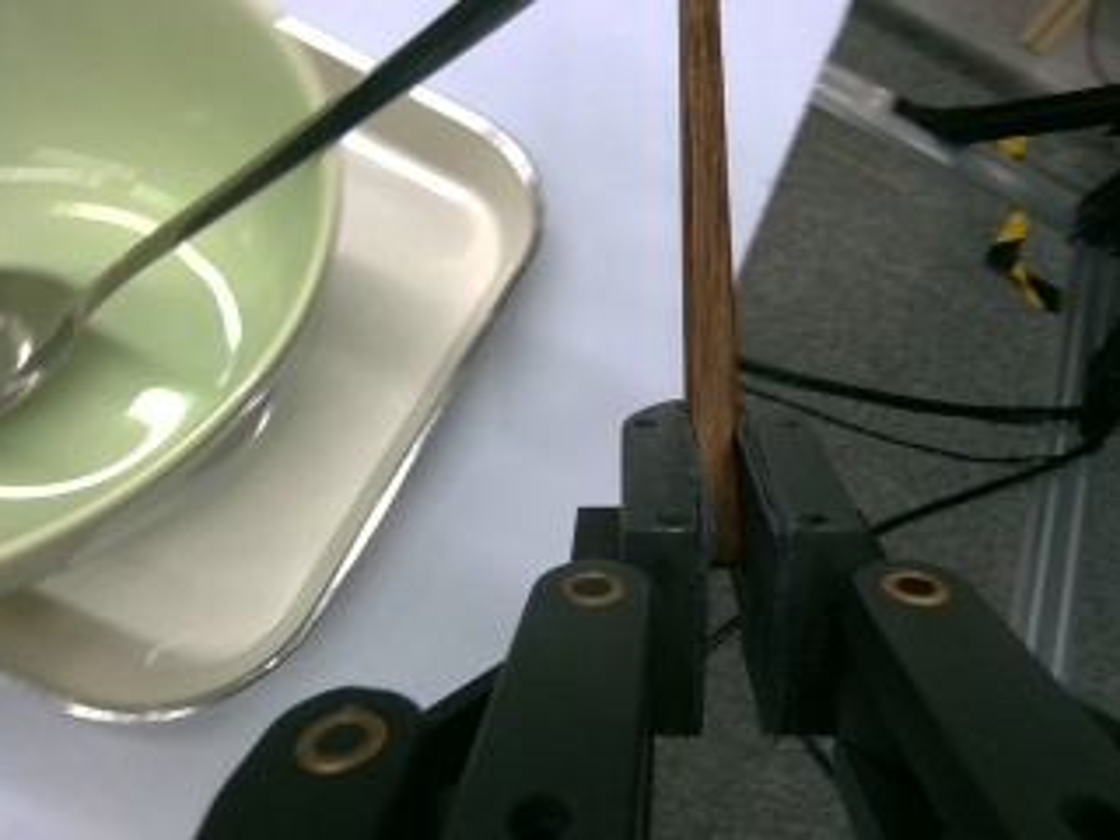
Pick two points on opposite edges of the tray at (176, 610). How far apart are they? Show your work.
Physical span: about 14.4 cm
Edges: (46, 696), (528, 164)
Span in the image = sqrt((528 - 46)^2 + (696 - 164)^2) = 718 px
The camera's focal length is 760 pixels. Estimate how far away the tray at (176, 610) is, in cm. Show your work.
Depth = focal length * physical span / span in the image = 760 * 14.4 / 718 = 15.2 cm
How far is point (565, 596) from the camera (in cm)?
7.0
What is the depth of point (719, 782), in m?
0.768
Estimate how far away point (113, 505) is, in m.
0.097
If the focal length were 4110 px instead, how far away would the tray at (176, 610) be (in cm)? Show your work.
Depth = focal length * physical span / span in the image = 4110 * 14.4 / 718 = 82.4 cm
